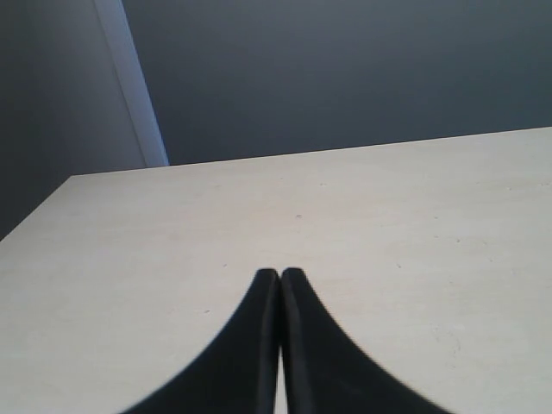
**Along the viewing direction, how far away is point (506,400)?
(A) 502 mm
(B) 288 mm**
B

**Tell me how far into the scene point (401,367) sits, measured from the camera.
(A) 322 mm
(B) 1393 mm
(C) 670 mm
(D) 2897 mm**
A

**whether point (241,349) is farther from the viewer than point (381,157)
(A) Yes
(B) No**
B

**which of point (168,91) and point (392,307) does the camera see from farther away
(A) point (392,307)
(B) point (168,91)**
B

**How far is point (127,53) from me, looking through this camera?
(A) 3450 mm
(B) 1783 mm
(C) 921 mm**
C

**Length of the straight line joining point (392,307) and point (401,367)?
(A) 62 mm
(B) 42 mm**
A

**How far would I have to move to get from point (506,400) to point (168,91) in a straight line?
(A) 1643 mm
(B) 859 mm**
B

